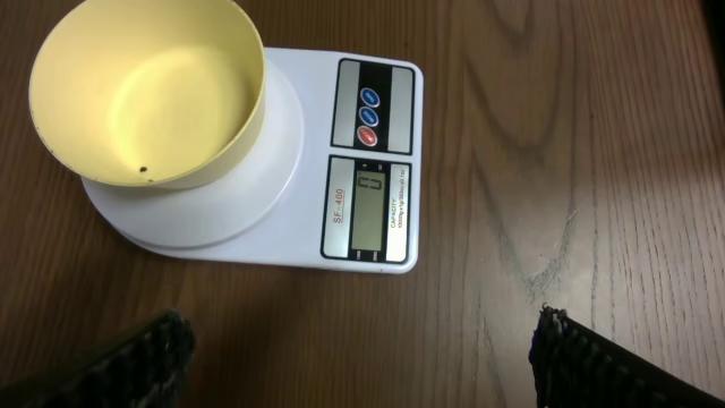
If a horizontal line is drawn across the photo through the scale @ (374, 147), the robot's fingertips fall below it.
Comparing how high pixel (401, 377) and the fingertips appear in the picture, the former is lower.
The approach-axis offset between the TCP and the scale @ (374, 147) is 0.171 meters.
